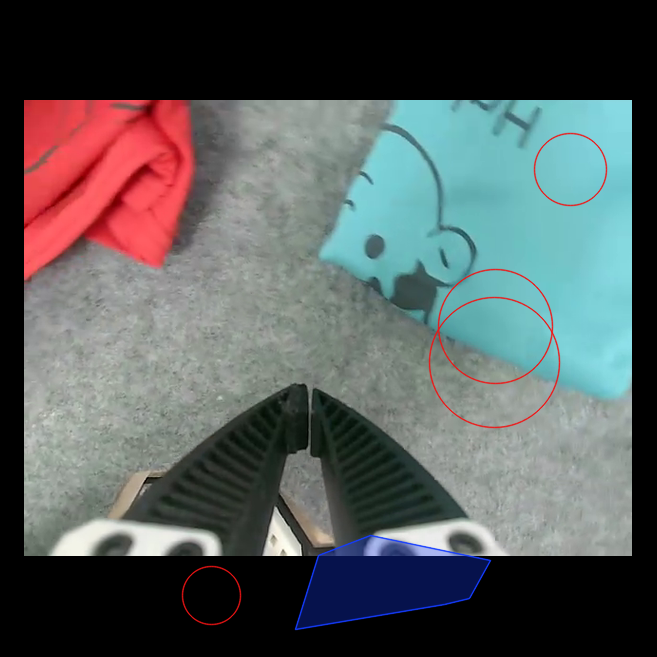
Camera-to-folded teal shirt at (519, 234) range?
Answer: 196 millimeters.
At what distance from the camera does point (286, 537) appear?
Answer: 248 millimeters.
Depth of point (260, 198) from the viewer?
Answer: 228 millimeters.
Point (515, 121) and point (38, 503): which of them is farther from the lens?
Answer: Point (38, 503).
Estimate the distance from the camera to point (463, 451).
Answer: 266 millimeters.
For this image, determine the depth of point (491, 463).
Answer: 270 millimeters.
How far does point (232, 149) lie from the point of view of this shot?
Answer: 223 millimeters.
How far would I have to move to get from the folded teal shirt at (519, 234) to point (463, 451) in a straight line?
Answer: 139 millimeters.
